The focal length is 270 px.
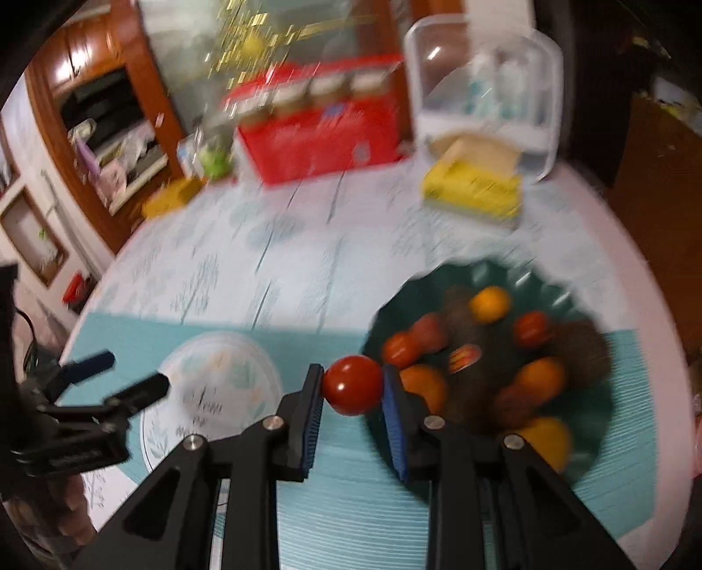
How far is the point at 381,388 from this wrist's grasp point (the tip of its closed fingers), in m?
0.021

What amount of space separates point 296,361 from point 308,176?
1.213ft

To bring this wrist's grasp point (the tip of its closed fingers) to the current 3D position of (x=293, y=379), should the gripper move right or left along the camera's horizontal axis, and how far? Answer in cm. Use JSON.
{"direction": "left", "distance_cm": 5.6}

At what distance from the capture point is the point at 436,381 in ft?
0.586

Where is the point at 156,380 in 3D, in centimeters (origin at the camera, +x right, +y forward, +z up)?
(-12.0, 12.8, -4.9)

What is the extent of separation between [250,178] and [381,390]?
1.988 feet

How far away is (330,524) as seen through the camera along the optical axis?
0.502ft

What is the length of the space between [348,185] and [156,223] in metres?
0.527

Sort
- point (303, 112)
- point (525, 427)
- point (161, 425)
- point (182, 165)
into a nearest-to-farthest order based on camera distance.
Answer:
1. point (525, 427)
2. point (161, 425)
3. point (303, 112)
4. point (182, 165)

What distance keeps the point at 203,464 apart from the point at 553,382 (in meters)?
0.209

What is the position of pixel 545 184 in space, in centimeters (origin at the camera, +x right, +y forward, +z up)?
(35.4, 36.3, 21.5)

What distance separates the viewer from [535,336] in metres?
0.188

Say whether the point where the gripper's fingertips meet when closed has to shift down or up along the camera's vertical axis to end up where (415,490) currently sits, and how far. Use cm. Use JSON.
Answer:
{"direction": "down", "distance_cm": 9.1}

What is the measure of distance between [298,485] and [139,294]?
16.91 inches

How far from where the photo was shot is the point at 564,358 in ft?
0.503

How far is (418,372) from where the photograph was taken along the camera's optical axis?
18.5 centimetres

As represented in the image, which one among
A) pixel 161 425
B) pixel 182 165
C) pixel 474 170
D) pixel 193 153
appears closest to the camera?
pixel 161 425

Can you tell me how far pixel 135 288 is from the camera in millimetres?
394

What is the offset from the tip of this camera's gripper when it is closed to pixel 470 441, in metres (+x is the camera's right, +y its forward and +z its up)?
(0.034, -0.063, -0.005)

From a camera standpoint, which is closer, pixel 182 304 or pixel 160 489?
pixel 160 489

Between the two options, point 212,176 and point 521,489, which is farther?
point 212,176

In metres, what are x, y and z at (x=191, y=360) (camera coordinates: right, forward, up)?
(-0.189, 0.270, -0.070)

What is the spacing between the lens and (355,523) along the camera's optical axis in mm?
152

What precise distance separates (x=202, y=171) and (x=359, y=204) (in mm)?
490

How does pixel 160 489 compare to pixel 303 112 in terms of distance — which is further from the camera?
pixel 303 112

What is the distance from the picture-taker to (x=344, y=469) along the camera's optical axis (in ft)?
0.594

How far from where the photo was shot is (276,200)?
453 millimetres
